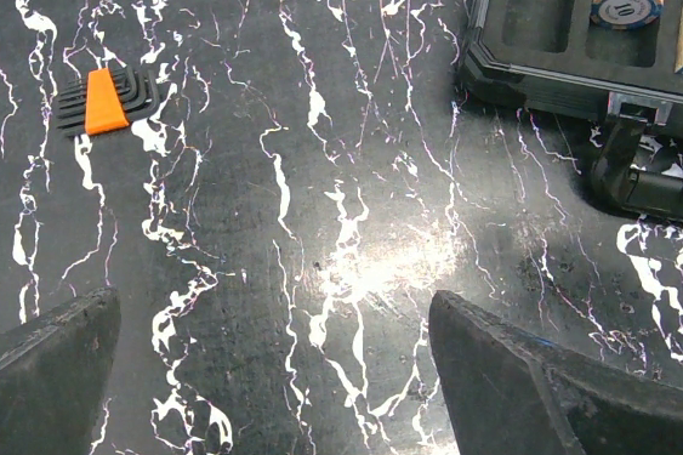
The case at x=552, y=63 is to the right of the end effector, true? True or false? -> True.
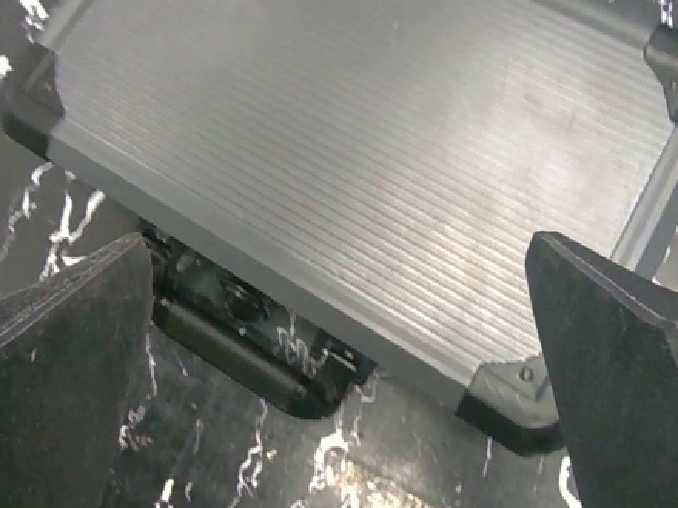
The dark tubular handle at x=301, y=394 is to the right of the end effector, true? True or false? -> False.
